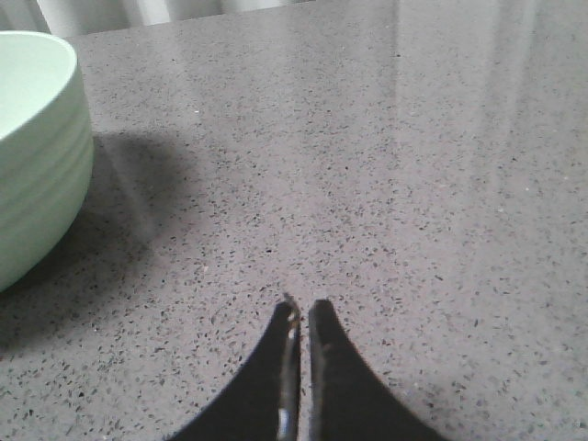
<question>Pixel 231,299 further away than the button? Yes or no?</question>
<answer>Not in view.</answer>
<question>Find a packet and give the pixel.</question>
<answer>Packet not found.</answer>
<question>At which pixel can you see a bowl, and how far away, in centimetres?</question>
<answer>36,147, 19.2 cm</answer>
